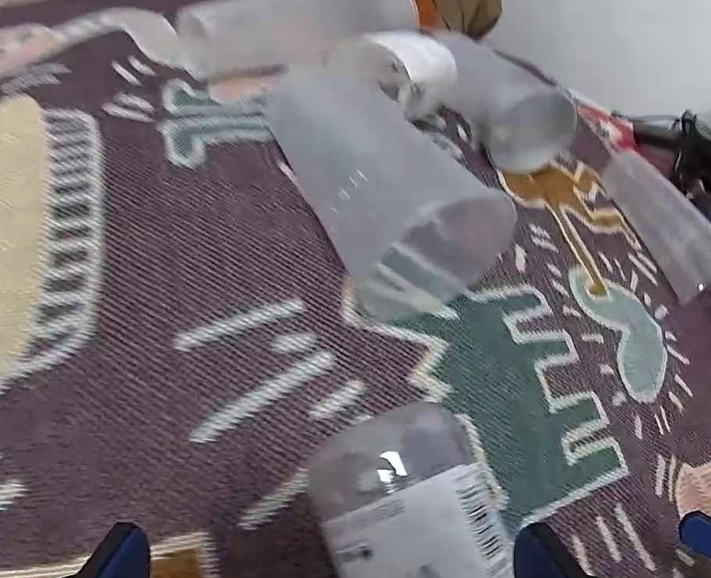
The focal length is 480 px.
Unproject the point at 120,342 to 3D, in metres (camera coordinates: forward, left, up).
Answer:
(0.185, 0.099, -0.019)

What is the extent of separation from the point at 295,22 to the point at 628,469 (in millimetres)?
375

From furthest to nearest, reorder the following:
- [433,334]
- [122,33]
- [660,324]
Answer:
1. [660,324]
2. [122,33]
3. [433,334]

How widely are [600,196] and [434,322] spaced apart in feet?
0.974

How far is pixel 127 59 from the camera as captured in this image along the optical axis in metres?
0.303

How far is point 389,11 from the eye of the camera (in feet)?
1.130

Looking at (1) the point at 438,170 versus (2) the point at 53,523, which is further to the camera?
(1) the point at 438,170

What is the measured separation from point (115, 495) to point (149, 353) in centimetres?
6.1

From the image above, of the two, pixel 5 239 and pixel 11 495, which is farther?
pixel 5 239

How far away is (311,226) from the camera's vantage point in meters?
0.261

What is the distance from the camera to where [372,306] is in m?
0.220

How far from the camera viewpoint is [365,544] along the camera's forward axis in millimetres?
131

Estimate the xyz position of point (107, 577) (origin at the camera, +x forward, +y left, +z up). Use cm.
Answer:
(7.8, 5.3, -5.9)

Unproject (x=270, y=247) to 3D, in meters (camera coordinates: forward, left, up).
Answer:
(0.242, 0.043, 0.022)

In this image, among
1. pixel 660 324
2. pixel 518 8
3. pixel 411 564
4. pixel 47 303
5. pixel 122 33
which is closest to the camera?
pixel 411 564

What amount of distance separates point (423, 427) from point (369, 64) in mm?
246

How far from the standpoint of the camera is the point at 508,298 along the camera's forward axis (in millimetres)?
289

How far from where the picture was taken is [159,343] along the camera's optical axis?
0.628 ft

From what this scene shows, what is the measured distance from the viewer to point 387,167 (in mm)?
204

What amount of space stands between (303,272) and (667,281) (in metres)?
0.370

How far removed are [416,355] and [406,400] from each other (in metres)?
0.027

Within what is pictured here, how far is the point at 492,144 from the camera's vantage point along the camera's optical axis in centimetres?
34.8
